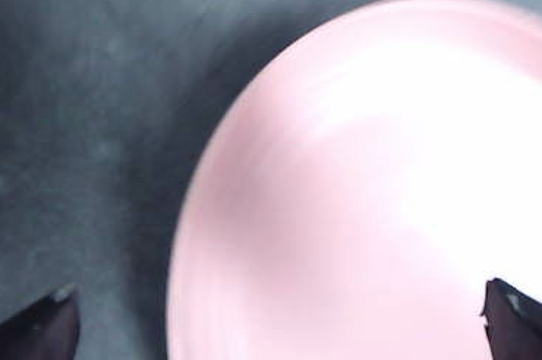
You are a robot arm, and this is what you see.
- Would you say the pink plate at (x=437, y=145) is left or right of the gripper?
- right
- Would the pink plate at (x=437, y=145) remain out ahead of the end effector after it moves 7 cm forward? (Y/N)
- Y
